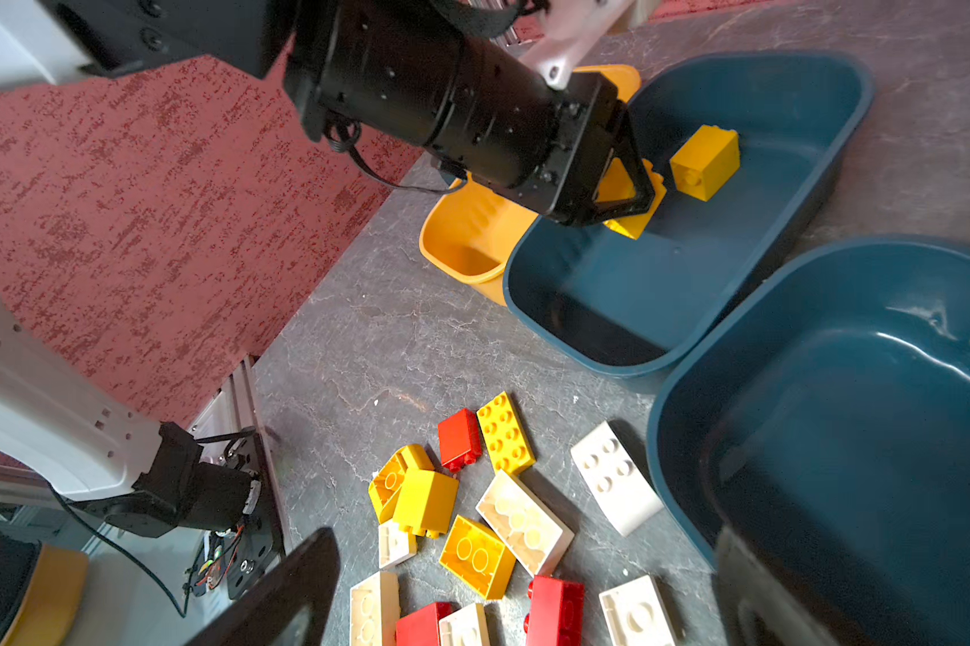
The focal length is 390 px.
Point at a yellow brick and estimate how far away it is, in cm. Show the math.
Location: (506, 441)
Edge pixels: (489, 402), (518, 473)
Apparent size = √((518 - 489)² + (473 - 402)²) = 77 px
Actual size ≈ 6.4 cm
Depth = focal length × actual size / apparent size = 390 × 6.4 / 77 = 32.4 cm
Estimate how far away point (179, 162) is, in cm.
54.6
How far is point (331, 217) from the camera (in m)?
0.693
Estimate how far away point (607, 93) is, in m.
0.187
